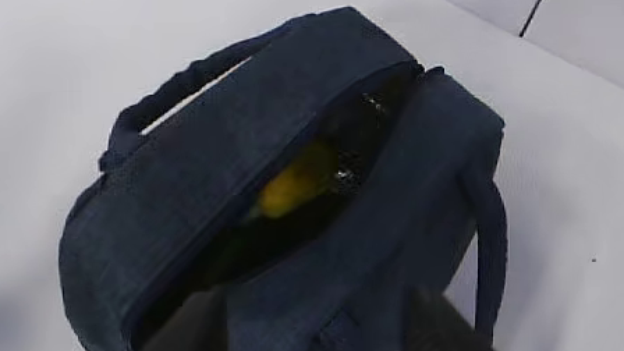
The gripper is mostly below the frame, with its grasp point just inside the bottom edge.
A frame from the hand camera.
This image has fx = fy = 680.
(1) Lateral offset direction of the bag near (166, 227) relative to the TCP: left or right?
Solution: Left.
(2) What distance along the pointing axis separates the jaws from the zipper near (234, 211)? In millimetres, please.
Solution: 183 millimetres.
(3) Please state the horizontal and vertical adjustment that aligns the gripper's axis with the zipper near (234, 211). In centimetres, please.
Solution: Left: 3.3 centimetres, then down: 6.5 centimetres.
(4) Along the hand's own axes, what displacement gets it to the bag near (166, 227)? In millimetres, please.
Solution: Left: 62 millimetres, then down: 68 millimetres, then forward: 173 millimetres.
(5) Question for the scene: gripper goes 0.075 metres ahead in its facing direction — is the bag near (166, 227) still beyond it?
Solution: Yep.
